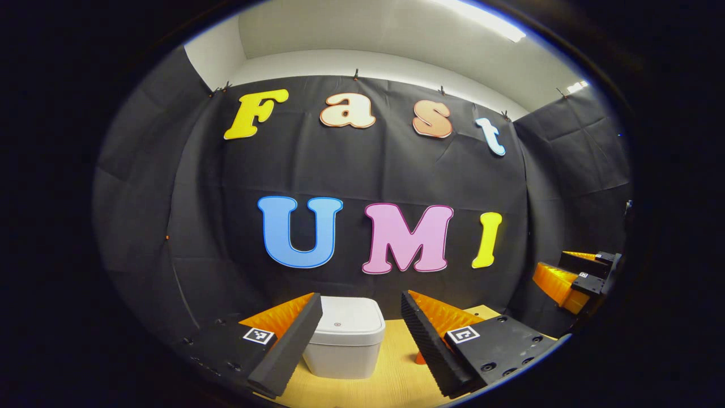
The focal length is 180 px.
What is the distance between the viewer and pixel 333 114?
25.99 inches

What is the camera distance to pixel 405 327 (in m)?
0.643

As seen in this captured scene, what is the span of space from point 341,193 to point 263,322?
1.979 feet

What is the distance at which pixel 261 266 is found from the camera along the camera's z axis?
25.60 inches

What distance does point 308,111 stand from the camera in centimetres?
64.9

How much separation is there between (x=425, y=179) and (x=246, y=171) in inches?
28.81

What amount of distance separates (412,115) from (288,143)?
548 mm

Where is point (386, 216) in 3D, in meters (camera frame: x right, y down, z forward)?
(0.086, 0.029, 0.667)

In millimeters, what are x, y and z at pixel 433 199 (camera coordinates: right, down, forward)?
(280, -43, 678)

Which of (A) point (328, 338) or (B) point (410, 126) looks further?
(B) point (410, 126)

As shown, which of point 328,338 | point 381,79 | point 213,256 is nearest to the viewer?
point 328,338

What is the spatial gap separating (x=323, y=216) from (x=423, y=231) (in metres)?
0.390

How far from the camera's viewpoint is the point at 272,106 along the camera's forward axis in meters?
0.626

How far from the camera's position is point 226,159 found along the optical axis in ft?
2.031

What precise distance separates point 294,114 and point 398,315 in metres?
1.135

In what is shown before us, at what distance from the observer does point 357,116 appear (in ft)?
2.188

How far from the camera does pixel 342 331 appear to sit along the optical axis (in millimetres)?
289

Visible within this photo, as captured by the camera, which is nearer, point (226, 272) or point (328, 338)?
point (328, 338)

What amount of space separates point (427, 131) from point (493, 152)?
1.239 feet

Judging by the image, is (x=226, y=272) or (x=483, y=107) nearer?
(x=226, y=272)

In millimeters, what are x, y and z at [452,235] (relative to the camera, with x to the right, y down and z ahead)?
(374, 125, 686)

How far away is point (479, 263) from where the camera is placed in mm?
699

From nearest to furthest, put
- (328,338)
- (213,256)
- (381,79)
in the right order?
1. (328,338)
2. (213,256)
3. (381,79)
